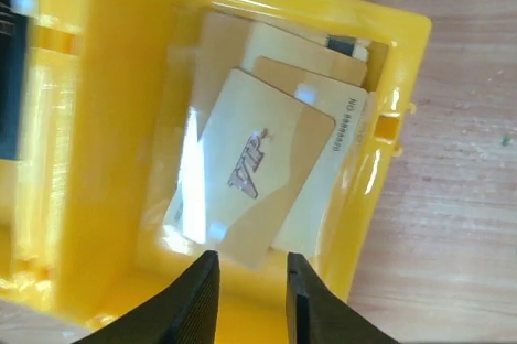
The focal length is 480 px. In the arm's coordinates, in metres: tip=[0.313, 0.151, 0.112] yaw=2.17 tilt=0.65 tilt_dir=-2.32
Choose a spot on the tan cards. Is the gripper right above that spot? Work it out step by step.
Tan cards: pixel (256, 168)
Spot straight below the gripper: (287, 207)
Gap right in the picture ~ -0.014 m
Gap up in the picture ~ 0.019 m
Picture right, in the arm's axes = (cos(yaw), sin(yaw)) = (cos(2.17), sin(2.17)) = (-0.564, 0.826)
Picture up, in the arm's axes = (-sin(yaw), cos(yaw)) = (-0.826, -0.564)
Move = gap right * picture right + gap up * picture up = -0.014 * (-0.564, 0.826) + 0.019 * (-0.826, -0.564) = (-0.008, -0.022) m
New position = tip + move = (0.313, 0.151) + (-0.008, -0.022) = (0.305, 0.129) m
Distance to move = sqrt((-0.008)**2 + (-0.022)**2) = 0.023 m
Lined up (within 0.02 m)? 0.023 >= 0.02, so no
